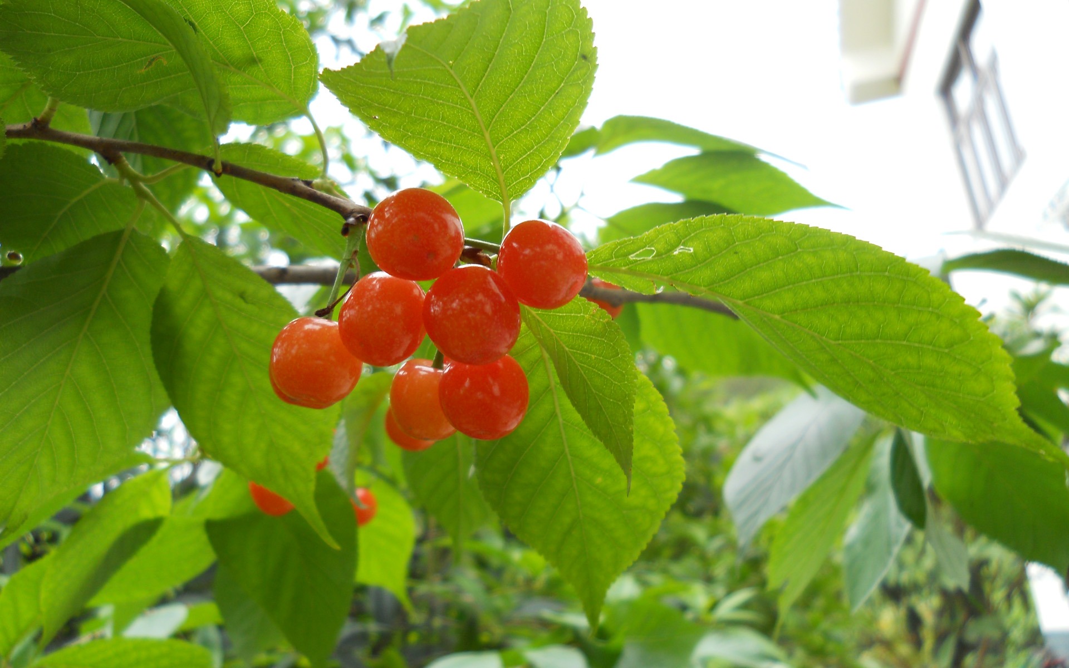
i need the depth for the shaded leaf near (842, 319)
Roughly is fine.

~16 cm

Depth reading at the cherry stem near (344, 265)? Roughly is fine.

~15 cm

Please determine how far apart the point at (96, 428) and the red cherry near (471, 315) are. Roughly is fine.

~10 cm

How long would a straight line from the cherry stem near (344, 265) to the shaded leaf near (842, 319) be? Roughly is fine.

~9 cm

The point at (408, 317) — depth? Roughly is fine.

~15 cm

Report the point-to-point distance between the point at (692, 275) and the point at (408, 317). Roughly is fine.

~5 cm

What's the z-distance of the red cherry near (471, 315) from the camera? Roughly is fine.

~14 cm

